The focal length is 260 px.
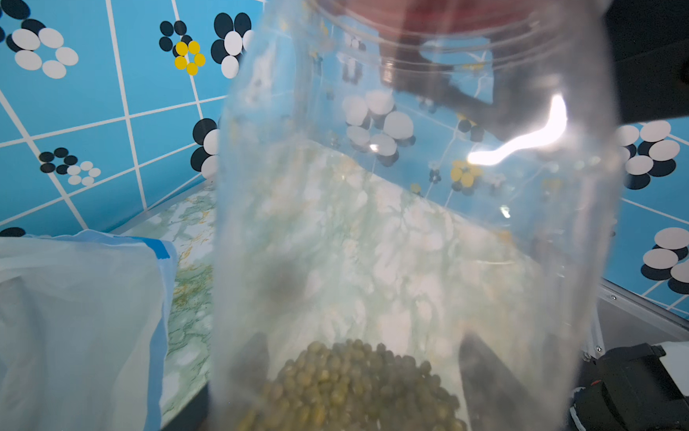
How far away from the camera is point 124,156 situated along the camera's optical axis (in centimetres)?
46.0

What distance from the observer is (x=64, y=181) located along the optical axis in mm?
412

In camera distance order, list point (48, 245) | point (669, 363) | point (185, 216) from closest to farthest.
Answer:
1. point (48, 245)
2. point (669, 363)
3. point (185, 216)

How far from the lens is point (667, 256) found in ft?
1.568

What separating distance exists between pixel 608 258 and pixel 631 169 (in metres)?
0.194

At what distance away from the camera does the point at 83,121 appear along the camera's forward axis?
0.395 meters

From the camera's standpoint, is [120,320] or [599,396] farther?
[599,396]

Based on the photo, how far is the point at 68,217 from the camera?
17.24 inches

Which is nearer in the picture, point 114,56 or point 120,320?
point 120,320

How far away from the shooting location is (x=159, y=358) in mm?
170

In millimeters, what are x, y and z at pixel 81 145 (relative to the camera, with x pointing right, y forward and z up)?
(-389, 407, 99)

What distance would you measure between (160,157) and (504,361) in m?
0.624

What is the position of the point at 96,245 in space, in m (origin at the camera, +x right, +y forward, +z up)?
(-0.142, 0.161, -0.015)

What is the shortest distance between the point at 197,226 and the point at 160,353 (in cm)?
36.9

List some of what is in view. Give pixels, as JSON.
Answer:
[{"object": "clear jar", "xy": [417, 220]}]

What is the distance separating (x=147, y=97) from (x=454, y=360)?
1.845 feet

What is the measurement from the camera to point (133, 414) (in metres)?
0.158

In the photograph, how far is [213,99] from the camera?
54.6 centimetres
